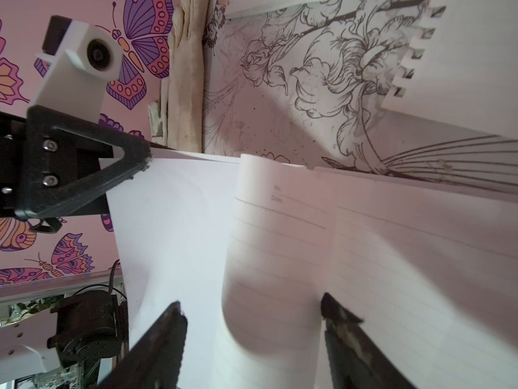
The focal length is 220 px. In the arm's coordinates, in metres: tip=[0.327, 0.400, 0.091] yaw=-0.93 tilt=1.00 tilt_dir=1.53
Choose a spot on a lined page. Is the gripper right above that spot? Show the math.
Lined page: pixel (451, 266)
Going straight down, the gripper lands at: (347, 280)
Offset right in the image ~ 0.053 m
Offset up in the image ~ 0.018 m
Image right, in the arm's axes = (cos(yaw), sin(yaw)) = (cos(-0.93), sin(-0.93)) = (0.598, -0.802)
Image up, in the arm's axes = (-sin(yaw), cos(yaw)) = (0.802, 0.598)
Move = offset right * image right + offset up * image up = 0.053 * (0.598, -0.802) + 0.018 * (0.802, 0.598) = (0.046, -0.032) m
Goal = tip + move = (0.327, 0.400) + (0.046, -0.032) = (0.373, 0.368) m
Distance to move = sqrt(0.046**2 + (-0.032)**2) = 0.056 m
Lined up (within 0.02 m)? 0.056 >= 0.02, so no
